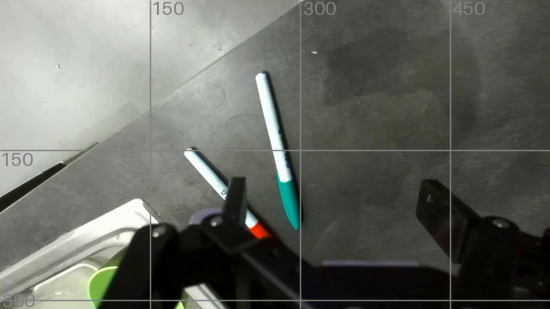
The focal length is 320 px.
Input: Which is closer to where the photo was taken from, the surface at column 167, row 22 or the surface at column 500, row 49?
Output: surface at column 500, row 49
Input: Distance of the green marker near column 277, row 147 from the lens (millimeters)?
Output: 261
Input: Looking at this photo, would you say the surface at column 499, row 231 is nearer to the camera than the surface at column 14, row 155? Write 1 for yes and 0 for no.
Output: 1
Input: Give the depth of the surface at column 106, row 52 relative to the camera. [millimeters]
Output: 1186
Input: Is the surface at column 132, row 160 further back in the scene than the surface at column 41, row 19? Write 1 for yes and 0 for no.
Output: 0
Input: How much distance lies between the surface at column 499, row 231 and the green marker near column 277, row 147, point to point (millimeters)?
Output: 174
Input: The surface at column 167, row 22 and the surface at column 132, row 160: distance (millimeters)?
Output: 967
